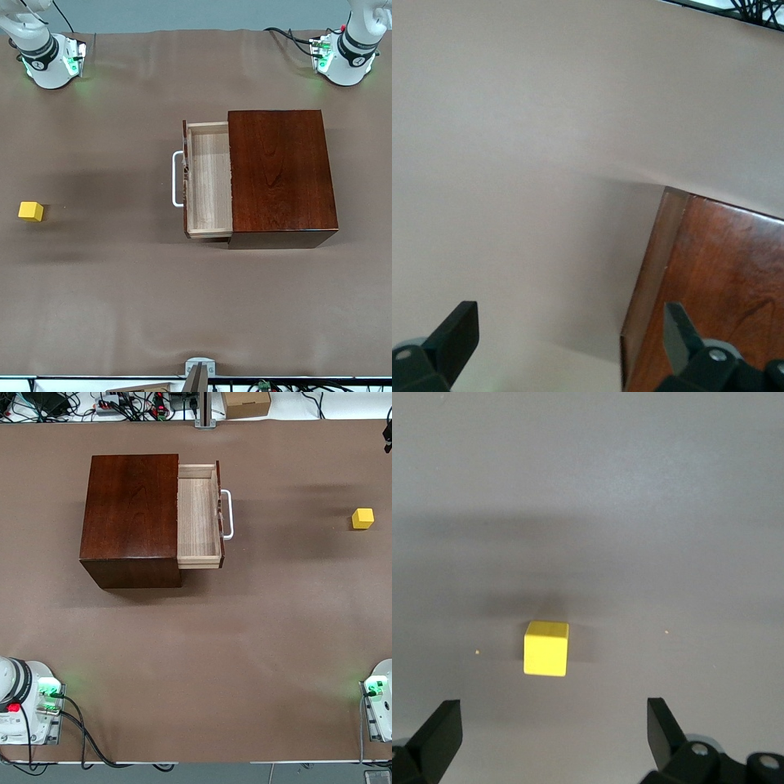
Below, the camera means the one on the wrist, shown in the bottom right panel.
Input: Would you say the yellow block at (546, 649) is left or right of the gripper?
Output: left
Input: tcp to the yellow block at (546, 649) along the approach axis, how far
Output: 0.197 meters
